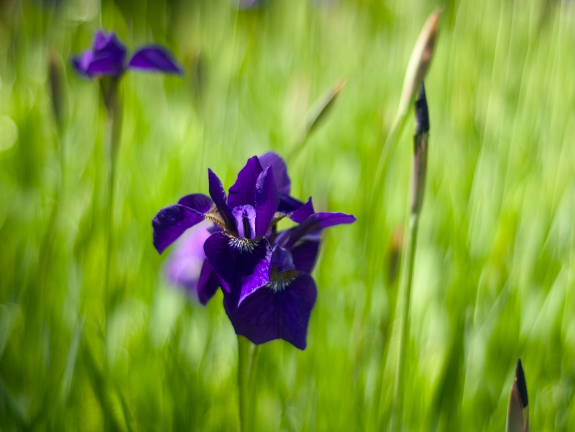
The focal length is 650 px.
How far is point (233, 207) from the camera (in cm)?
30.4
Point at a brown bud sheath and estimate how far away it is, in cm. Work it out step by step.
Location: (420, 152)
Edge pixels: (417, 214), (422, 83)
Apparent size = √((422 − 417)² + (214 − 83)²) = 131 px
True size ≈ 6.4 cm
Depth = focal length × true size / apparent size = 650 × 6.4 / 131 = 31.8 cm
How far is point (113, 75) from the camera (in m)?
0.43
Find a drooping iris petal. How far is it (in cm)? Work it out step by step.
Location: (277, 311)
Edge pixels: (234, 329), (316, 293)
Apparent size = √((316 − 234)² + (329 − 293)²) = 90 px
True size ≈ 3.9 cm
Depth = focal length × true size / apparent size = 650 × 3.9 / 90 = 28.2 cm
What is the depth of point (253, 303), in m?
0.28
